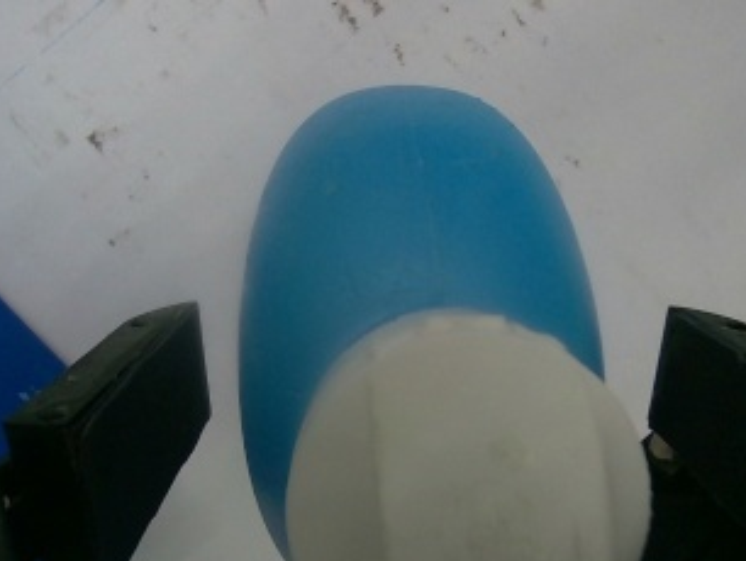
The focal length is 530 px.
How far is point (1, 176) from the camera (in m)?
0.22
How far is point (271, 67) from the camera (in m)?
0.22
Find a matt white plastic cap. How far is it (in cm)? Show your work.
Location: (471, 474)
Endpoints: (296, 448), (639, 448)
Span in the image = 639 - 296 = 343 px
Physical span: about 2.6 cm
Distance = focal length * physical span / span in the image = 530 * 2.6 / 343 = 4.0 cm
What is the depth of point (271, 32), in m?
0.22
